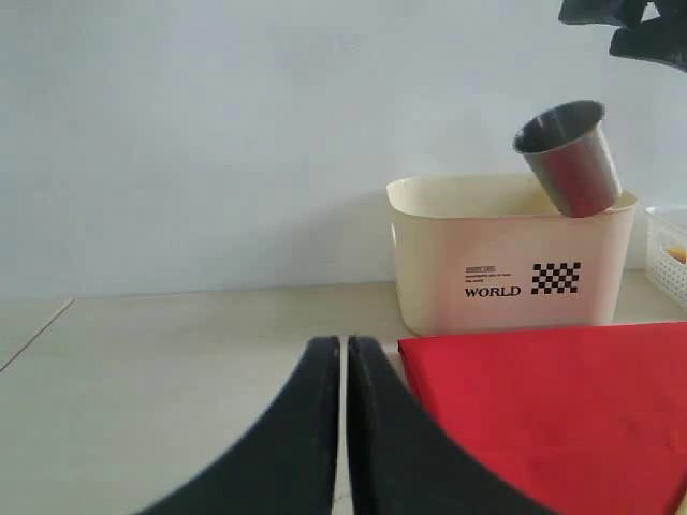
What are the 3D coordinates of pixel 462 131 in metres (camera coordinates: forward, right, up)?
(0.647, 0.148, 0.126)

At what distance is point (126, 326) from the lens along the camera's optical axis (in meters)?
0.643

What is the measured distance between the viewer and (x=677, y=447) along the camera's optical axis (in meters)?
0.389

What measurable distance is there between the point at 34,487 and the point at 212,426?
0.138 metres

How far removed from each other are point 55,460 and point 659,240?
0.706 meters

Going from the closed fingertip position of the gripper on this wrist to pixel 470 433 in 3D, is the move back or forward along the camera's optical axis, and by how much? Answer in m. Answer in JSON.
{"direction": "forward", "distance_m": 0.290}

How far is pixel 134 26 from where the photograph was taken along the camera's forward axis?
589 mm

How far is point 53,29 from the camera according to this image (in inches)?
23.11

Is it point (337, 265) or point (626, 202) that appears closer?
point (626, 202)

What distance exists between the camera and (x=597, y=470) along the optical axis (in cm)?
37.2

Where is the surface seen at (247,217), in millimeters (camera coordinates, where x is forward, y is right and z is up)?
(679, -121, 22)

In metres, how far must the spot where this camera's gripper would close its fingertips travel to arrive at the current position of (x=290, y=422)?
0.041

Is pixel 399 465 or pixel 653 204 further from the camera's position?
pixel 653 204

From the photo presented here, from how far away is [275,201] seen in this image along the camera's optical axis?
67.2 cm

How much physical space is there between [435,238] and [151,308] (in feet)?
1.261

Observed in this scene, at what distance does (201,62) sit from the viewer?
1.986 ft

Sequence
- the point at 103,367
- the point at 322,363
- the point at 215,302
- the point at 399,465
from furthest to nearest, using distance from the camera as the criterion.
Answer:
the point at 215,302 > the point at 103,367 > the point at 322,363 > the point at 399,465

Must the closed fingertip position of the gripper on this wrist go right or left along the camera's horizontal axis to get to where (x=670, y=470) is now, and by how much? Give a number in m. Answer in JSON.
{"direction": "right", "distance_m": 0.226}

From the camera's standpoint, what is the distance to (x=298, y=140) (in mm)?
643

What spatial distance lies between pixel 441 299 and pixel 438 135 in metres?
0.213

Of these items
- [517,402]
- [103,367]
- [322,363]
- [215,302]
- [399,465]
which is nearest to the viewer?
[399,465]

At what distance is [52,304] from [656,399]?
70.2 cm

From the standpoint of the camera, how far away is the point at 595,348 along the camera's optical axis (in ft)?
1.664

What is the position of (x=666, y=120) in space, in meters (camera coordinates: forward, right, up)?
(0.651, 0.396, 0.139)

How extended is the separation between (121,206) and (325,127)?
276 millimetres

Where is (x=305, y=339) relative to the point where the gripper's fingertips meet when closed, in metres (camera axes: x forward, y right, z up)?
(0.472, -0.042, -0.086)
